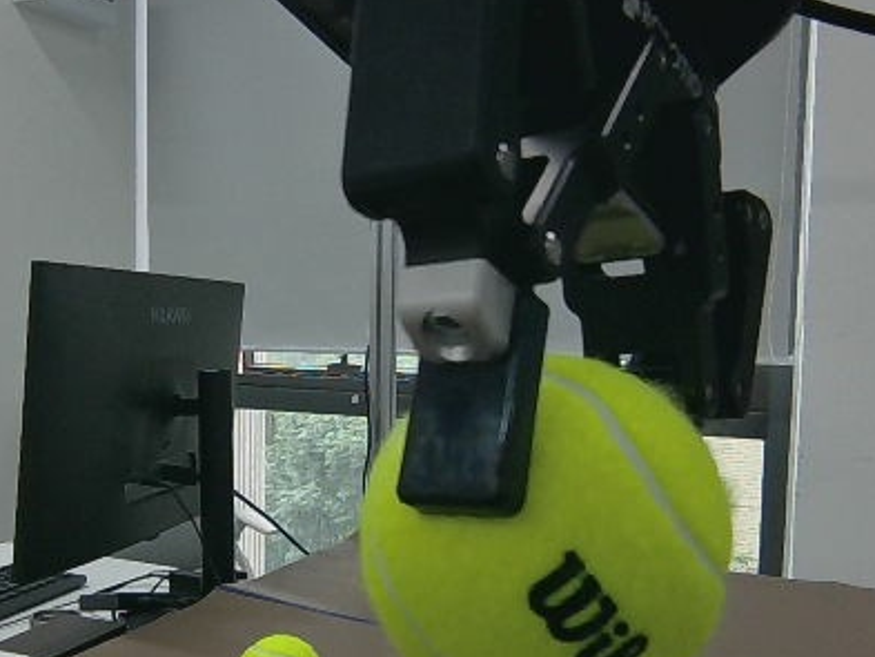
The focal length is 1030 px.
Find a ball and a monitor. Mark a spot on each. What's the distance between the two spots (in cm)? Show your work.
Ball: pixel (593, 629), depth ≈ 22.5 cm
Monitor: pixel (134, 350), depth ≈ 114.8 cm
Gap in the image plane ≈ 29.7 cm
Depth gap = 114.8 − 22.5 = 92.3 cm
Straight-line distance = √(gap in the image plane² + depth gap²) = √(29.7² + 92.3²) = 97.0 cm
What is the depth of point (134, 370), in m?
1.151
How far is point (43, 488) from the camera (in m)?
1.004
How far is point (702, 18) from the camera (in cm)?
24.5
